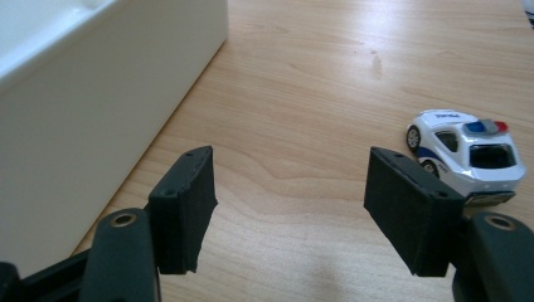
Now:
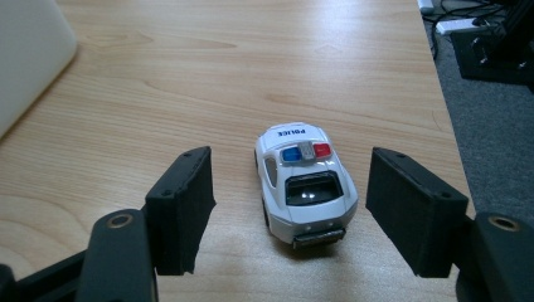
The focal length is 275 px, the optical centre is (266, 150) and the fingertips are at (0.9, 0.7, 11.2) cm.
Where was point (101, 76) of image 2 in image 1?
[250, 56]
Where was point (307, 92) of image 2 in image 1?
[437, 88]
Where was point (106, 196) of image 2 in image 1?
[281, 151]
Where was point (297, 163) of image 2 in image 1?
[479, 135]
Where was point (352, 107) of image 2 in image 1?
[480, 104]
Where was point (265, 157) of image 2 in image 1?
[434, 131]
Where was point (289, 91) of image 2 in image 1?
[420, 86]
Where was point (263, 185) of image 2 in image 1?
[439, 151]
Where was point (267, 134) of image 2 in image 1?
[425, 115]
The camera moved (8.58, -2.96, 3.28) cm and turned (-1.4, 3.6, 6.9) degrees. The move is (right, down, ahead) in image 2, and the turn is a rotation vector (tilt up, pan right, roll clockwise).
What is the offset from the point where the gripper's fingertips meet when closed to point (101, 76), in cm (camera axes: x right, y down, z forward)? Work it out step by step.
In image 1: (250, 56)
Lens distortion: small
Without the rotation = (250, 56) rotated by (1.4, -3.6, -6.9) degrees = (221, 51)
Disparity in x = 221 - 101 = 120 px
Pixels from centre = 221 - 266 = -45 px
Depth = (focal length · move right - pixels from centre · move ahead) / disparity = (275 · 8.58 - (-45) · 3.28) / 120 = (2359.5 - (-147.6)) / 120 = 2507.1 / 120 = 20.9 cm
Right of the camera ≈ -12.7 cm
Down from the camera ≈ -5.7 cm
From the fingertips = (right, down, depth) - fingertips = (-12.7, -5.7, 20.9) - (0.9, 0.7, 11.2) = (-13.6, -6.4, 9.7) cm
Would the fingertips close on that exact spot? no
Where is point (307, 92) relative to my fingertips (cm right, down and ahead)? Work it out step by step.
In image 1: (437, 88)
Lens distortion: small
Without the rotation = (437, 88) rotated by (1.4, -3.6, -6.9) degrees = (406, 65)
Disparity in x = 406 - 307 = 99 px
Pixels from centre = 406 - 266 = 140 px
Depth = (focal length · move right - pixels from centre · move ahead) / disparity = (275 · 8.58 - 140 · 3.28) / 99 = (2359.5 - 459.2) / 99 = 1900.3 / 99 = 19.2 cm
Right of the camera = (x - centre x) · depth / focal length = (307 - 266) · 19.2 / 275 = 2.9 cm
Down from the camera = (y - centre y) · depth / focal length = (92 - 150) · 19.2 / 275 = -4.0 cm
From the fingertips = (right, down, depth) - fingertips = (2.9, -4.0, 19.2) - (0.9, 0.7, 11.2) = (2.0, -4.7, 8.0) cm
Would the fingertips close on that exact spot? no
